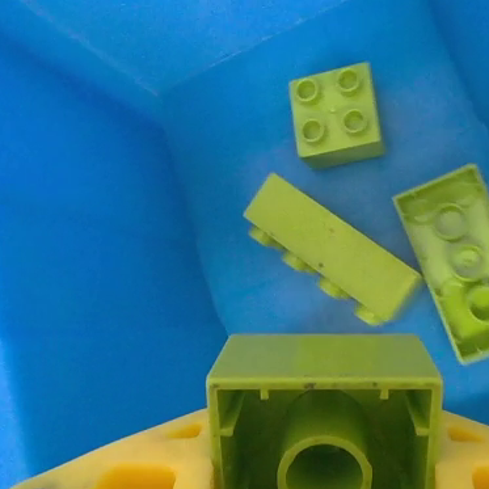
Operator: Judging by the image, how wide do you think the lime green brick seen at (333,102) is in centimeters?
Robot: 3.1 cm
Operator: Could you figure out which of the lime green brick seen at (333,102) and the lime green lego seen at (325,422) is farther away?
Robot: The lime green brick
Operator: How far does the lime green lego seen at (325,422) sit from the lime green brick seen at (333,102) in centimeters?
Robot: 14.3 cm
